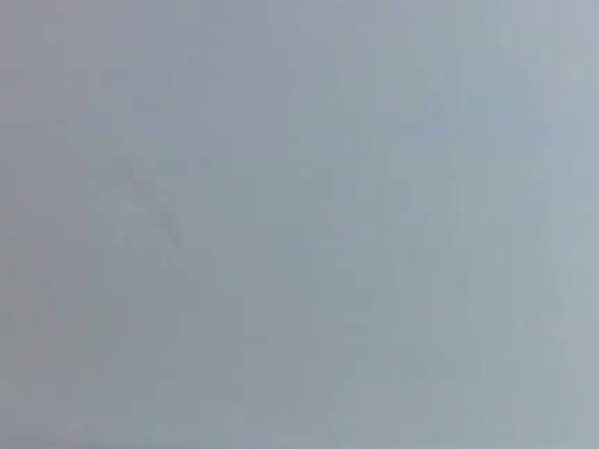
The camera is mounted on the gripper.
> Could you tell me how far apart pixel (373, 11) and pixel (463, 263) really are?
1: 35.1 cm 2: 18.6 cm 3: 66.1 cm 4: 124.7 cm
2
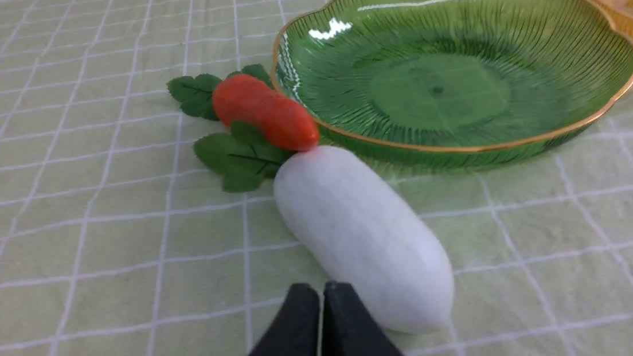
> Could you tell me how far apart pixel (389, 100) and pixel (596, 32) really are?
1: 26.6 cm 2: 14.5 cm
2
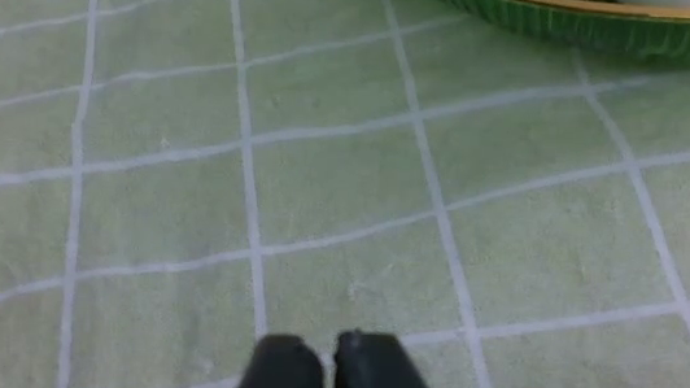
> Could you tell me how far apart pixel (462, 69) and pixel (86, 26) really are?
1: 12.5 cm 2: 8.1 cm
1
